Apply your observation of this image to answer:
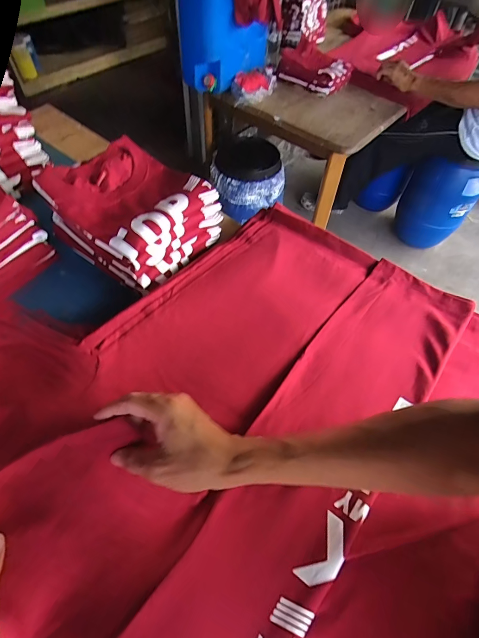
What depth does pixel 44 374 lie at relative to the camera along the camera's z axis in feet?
1.38

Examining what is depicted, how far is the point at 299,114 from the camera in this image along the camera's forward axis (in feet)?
3.80

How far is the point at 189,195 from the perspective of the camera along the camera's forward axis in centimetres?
52.8

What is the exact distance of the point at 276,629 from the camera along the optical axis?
0.31 meters

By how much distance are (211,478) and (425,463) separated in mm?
178

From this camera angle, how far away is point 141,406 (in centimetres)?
31.5

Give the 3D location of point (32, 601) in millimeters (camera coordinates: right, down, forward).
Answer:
(-169, 231, 287)

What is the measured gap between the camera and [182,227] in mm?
530

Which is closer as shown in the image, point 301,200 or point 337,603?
point 337,603

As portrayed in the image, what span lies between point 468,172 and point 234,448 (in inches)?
65.20

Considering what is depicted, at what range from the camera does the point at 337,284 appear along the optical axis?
21.57 inches

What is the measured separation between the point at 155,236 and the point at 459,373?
44.9 cm

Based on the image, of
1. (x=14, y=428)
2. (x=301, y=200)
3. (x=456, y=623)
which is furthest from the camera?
(x=301, y=200)

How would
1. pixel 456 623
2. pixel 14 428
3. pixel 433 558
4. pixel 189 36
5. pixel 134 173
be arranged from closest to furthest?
1. pixel 456 623
2. pixel 433 558
3. pixel 14 428
4. pixel 134 173
5. pixel 189 36

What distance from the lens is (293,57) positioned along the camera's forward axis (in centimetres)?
125.5

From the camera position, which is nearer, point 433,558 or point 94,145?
point 433,558

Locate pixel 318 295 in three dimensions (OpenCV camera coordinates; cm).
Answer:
(12.2, -3.7, 54.1)

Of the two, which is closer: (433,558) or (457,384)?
(433,558)

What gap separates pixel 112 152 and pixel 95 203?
0.12m

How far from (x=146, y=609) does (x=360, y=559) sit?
20.6 centimetres

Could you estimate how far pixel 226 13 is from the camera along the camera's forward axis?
102.9 centimetres

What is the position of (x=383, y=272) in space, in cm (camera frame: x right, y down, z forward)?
(23.2, -7.6, 56.5)

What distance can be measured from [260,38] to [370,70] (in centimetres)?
45.0
